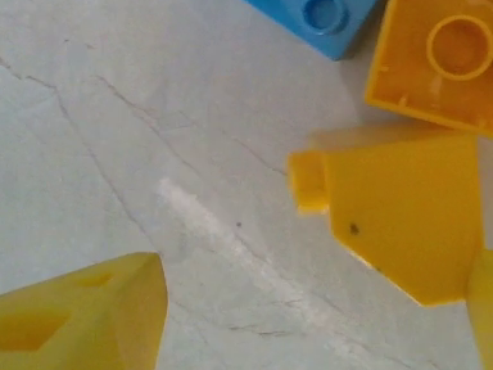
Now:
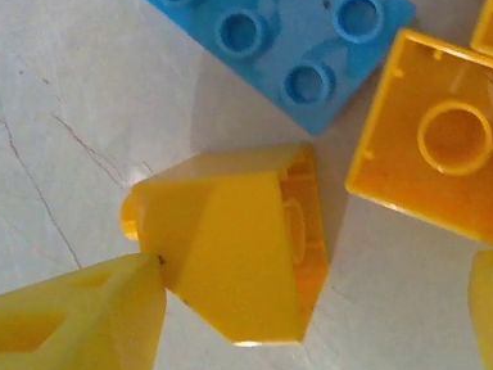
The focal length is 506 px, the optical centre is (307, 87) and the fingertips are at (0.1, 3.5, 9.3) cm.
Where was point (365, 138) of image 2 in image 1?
[378, 54]
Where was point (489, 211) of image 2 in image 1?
out of view
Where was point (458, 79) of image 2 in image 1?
out of view
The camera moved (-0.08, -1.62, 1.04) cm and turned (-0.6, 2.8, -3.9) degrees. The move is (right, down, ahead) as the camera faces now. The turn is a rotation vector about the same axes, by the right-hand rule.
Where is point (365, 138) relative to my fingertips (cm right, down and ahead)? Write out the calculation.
Same point in image 1: (378, 54)
Lens distortion: small
Without the rotation = (378, 54) rotated by (0.6, -2.8, 3.9) degrees = (355, 53)
Disparity in y = 53 - 138 = -85 px
Pixels from centre = 53 - 87 = -34 px
Depth = (focal length · move down - pixels from centre · move ahead) / disparity = (506 · (-1.62) - (-34) · 1.04) / (-85) = (-819.72 - (-35.36)) / (-85) = -784.36 / (-85) = 9.2 cm
Right of the camera = (x - centre x) · depth / focal length = (365 - 307) · 9.2 / 506 = 1.1 cm
Down from the camera = (y - centre y) · depth / focal length = (138 - 87) · 9.2 / 506 = 0.9 cm
From the fingertips = (right, down, depth) - fingertips = (1.1, 0.9, 9.2) - (0.1, 3.5, 9.3) = (1.0, -2.6, -0.1) cm
Is that point where the fingertips would close? no
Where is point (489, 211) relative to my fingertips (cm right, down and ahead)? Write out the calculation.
Same point in image 1: out of view, so can't triangulate
Depth ≈ 9.2 cm
Right of the camera = (x - centre x) · depth / focal length = (489 - 307) · 9.2 / 506 = 3.3 cm
Down from the camera = (y - centre y) · depth / focal length = (211 - 87) · 9.2 / 506 = 2.3 cm
From the fingertips = (right, down, depth) - fingertips = (3.3, 2.3, 9.2) - (0.1, 3.5, 9.3) = (3.2, -1.2, -0.1) cm
Is that point where the fingertips would close? maybe
